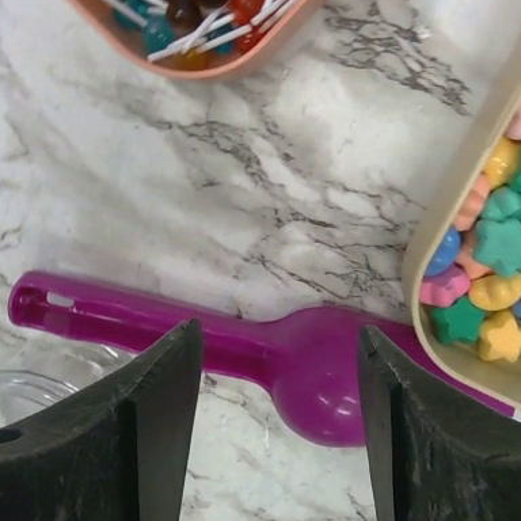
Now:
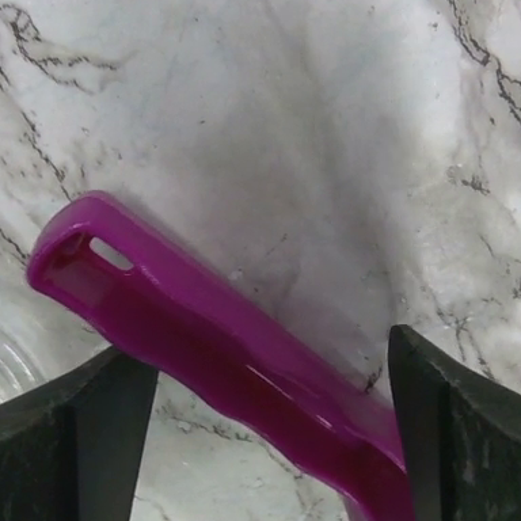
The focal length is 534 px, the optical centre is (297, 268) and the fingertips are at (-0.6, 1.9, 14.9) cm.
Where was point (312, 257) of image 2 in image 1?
[160, 266]
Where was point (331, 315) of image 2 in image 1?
[191, 292]
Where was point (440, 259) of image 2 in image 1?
[223, 231]
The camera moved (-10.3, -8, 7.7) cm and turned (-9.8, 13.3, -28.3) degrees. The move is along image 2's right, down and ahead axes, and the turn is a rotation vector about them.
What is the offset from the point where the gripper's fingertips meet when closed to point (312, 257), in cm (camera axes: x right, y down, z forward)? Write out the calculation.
Match in image 1: (160, 266)
Lens distortion: small
Without the rotation = (160, 266) rotated by (9.8, -13.3, 28.3) degrees = (60, 67)
Shift in x = 60 − 312 = -252 px
Pixels from centre = 60 − 297 = -237 px
Depth = (focal length × move right − pixels from centre × move ahead) / shift = (534 × (-10.3) − (-237) × 7.7) / (-252) = (-5500.2 − (-1824.9)) / (-252) = -3675.3 / (-252) = 14.6 cm
Right of the camera = (x − centre x) × depth / focal length = (312 − 297) × 14.6 / 534 = 0.4 cm
Down from the camera = (y − centre y) × depth / focal length = (257 − 268) × 14.6 / 534 = -0.3 cm
Offset = (right, down, depth) − fingertips = (0.4, -0.3, 14.6) − (-0.6, 1.9, 14.9) = (1.0, -2.2, -0.3) cm
Between the fingers? no
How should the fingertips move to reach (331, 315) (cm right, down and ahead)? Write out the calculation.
Match in image 1: (191, 292)
Lens distortion: small
Without the rotation = (191, 292) rotated by (9.8, -13.3, 28.3) degrees = (80, 111)
Shift in x = 80 − 331 = -251 px
Pixels from centre = 80 − 297 = -217 px
Depth = (focal length × move right − pixels from centre × move ahead) / shift = (534 × (-10.3) − (-217) × 7.7) / (-251) = (-5500.2 − (-1670.9)) / (-251) = -3829.3 / (-251) = 15.3 cm
Right of the camera = (x − centre x) × depth / focal length = (331 − 297) × 15.3 / 534 = 1.0 cm
Down from the camera = (y − centre y) × depth / focal length = (315 − 268) × 15.3 / 534 = 1.3 cm
Offset = (right, down, depth) − fingertips = (1.0, 1.3, 15.3) − (-0.6, 1.9, 14.9) = (1.6, -0.6, 0.4) cm
Between the fingers? maybe
